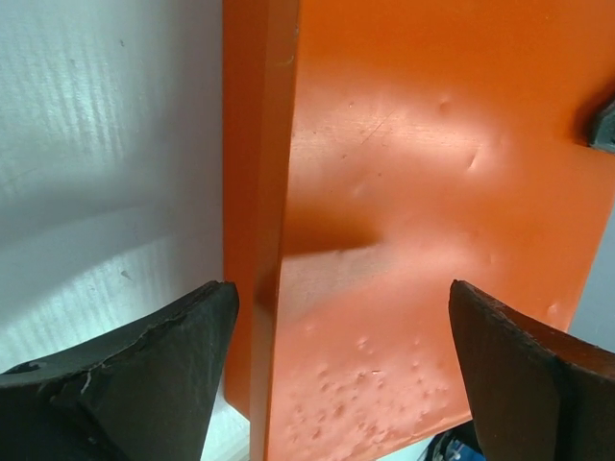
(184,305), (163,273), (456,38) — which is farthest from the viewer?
(163,273)

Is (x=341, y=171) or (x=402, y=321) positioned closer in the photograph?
(x=341, y=171)

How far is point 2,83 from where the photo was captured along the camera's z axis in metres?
0.122

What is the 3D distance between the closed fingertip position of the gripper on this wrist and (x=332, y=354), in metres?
0.032

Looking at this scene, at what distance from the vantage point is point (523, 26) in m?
0.149

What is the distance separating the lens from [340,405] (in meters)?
0.177

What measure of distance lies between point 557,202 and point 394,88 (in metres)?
0.124

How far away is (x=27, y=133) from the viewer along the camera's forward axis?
0.129m

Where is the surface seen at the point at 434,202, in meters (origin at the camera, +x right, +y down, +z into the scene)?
(0.050, -0.011, 0.160)

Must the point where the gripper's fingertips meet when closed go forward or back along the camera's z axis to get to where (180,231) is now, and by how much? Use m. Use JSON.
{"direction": "forward", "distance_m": 0.027}

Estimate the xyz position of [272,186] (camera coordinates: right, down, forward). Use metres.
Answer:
(-0.010, -0.013, 0.130)

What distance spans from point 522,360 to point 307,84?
88 mm

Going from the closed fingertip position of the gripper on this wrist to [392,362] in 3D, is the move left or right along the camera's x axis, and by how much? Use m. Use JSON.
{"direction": "right", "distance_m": 0.027}

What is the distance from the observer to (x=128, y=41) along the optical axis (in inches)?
5.53

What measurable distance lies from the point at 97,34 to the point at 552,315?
0.260 meters

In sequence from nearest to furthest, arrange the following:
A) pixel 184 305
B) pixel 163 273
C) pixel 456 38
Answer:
pixel 184 305
pixel 456 38
pixel 163 273

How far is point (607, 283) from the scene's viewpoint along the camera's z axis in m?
0.732

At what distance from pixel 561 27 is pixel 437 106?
7.0 cm

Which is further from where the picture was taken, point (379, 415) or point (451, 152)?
point (379, 415)

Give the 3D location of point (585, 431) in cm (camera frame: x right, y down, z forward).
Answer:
(4.4, 3.2, 6.1)

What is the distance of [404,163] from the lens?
14.5 centimetres

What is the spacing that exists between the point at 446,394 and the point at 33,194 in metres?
0.204

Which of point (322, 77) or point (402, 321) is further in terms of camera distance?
point (402, 321)

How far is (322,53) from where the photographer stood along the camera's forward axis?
115mm

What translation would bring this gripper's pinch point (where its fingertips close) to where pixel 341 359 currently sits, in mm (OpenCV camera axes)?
(2, 32, 17)

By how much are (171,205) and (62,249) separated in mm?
40

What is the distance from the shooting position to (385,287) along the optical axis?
0.164 meters
